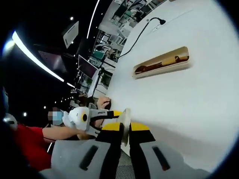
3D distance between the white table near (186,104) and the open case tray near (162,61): 0.138 meters
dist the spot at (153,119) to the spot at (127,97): 0.174 meters
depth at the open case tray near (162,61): 0.202 meters
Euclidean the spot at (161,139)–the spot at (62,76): 4.944 meters
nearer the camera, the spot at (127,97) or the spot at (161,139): the spot at (161,139)
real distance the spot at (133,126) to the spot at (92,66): 0.677 meters
